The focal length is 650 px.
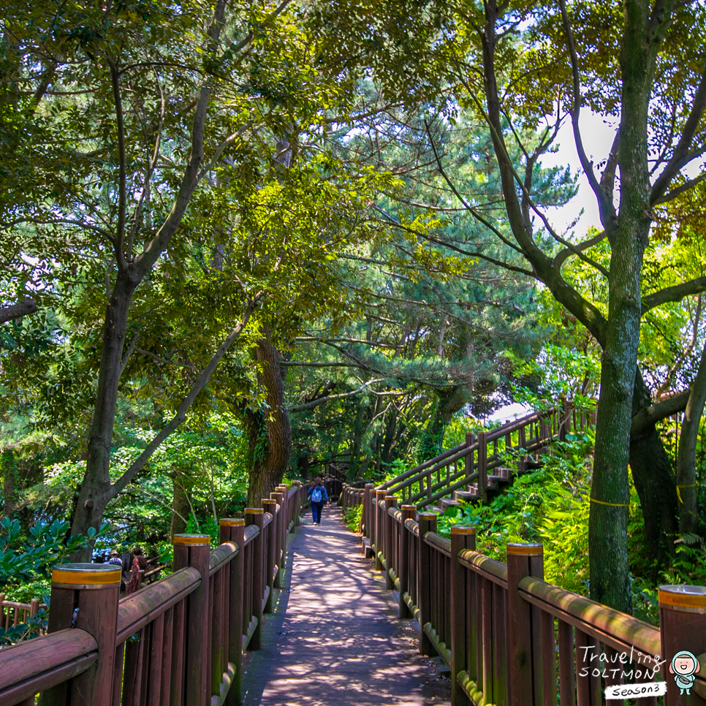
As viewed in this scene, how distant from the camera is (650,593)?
19.0 feet

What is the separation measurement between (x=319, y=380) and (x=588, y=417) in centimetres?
1303

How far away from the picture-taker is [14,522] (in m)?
2.59

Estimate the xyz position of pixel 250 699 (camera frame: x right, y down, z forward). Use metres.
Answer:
(-0.72, 2.42, 4.51)

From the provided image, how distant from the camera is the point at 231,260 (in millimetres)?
8523

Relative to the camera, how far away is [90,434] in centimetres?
586

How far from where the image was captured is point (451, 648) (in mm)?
4305

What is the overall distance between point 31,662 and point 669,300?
229 inches

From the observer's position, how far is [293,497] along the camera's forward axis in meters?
17.3

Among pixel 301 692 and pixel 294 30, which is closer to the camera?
pixel 301 692

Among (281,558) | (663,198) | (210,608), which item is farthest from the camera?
(281,558)

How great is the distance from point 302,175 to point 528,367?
7.27 metres

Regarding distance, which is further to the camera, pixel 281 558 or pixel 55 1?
pixel 281 558

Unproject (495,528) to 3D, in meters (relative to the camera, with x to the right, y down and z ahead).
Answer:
(2.20, 2.70, 9.95)

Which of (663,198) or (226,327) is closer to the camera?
(663,198)

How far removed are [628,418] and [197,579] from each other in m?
3.60

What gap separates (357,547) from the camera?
14633 millimetres

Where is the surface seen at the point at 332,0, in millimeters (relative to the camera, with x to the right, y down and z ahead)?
(-224, -3785, 6941)

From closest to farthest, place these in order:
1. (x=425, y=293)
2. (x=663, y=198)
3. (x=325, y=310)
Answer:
(x=663, y=198), (x=325, y=310), (x=425, y=293)

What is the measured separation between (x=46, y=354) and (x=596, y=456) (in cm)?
668

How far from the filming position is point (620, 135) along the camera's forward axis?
226 inches

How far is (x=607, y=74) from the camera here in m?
7.64

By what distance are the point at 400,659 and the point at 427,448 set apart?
646 inches
